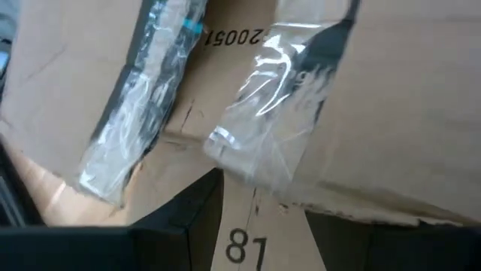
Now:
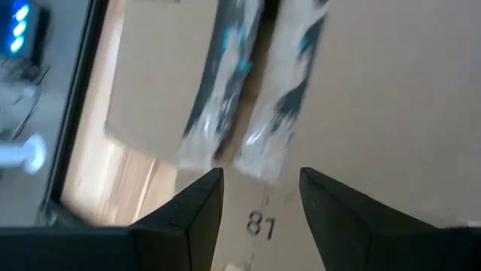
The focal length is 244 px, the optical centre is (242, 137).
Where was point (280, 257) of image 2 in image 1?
out of view
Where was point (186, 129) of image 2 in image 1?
[95, 132]
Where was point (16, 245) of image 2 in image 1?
on the gripper
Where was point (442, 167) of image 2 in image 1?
out of view
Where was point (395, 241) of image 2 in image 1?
on the gripper
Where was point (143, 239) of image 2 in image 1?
on the gripper
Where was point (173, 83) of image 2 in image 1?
[103, 53]
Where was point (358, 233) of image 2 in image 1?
on the gripper
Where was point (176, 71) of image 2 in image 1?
[113, 38]
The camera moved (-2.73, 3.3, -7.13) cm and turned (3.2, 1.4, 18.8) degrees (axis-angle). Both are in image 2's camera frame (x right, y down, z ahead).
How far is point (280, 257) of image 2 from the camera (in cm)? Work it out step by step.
Match in image 1: out of view, so can't triangulate
Depth by eye ≈ 26.7 cm
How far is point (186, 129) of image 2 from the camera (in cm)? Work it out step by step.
Match in image 1: (95, 132)
Lens distortion: small
With the camera's turn undone = (95, 132) rotated by (-3.2, -1.4, -18.8) degrees = (95, 195)
Disparity in x = 95 - 186 = -91 px
Pixels from centre = 95 - 242 = -147 px
Depth = (focal length × move right - pixels from centre × move ahead) / disparity = (244 × (-2.73) - (-147) × (-7.13)) / (-91) = (-666.12 - 1048.11) / (-91) = -1714.23 / (-91) = 18.8 cm
